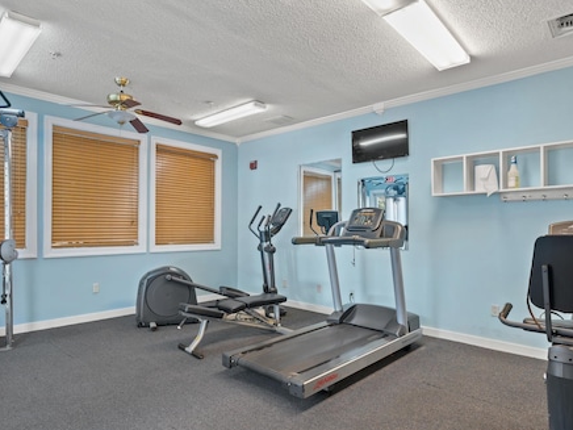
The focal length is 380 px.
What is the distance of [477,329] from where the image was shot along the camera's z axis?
414 centimetres

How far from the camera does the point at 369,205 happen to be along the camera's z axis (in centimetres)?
499

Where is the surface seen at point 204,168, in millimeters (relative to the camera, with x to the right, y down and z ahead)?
(-1360, -747, 6058)

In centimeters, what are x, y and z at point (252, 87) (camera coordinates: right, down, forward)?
(-39, -140, 417)

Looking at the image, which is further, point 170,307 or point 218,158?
point 218,158

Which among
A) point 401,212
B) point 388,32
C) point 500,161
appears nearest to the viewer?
point 388,32

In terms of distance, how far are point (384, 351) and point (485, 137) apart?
2463 millimetres

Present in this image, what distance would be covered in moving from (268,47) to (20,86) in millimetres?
2859

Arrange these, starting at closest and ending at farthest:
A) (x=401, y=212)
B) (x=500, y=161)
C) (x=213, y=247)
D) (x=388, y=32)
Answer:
(x=388, y=32), (x=500, y=161), (x=401, y=212), (x=213, y=247)

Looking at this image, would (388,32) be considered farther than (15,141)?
No

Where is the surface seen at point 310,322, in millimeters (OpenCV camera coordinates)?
(293, 1384, 4829)

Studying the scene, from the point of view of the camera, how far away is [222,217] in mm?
6282

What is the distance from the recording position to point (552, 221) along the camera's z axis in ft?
12.4

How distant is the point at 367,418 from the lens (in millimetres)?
2435

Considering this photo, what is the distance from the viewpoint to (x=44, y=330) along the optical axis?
4.07 m

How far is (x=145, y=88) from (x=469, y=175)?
11.9 feet

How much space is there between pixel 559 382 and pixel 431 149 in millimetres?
3017

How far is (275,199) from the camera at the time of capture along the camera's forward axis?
6.05m

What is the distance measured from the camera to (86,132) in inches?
180

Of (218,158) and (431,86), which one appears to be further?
(218,158)

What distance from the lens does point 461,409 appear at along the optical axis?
8.61ft

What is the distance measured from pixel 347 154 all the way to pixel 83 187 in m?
3.50

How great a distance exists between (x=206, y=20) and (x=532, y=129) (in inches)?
126
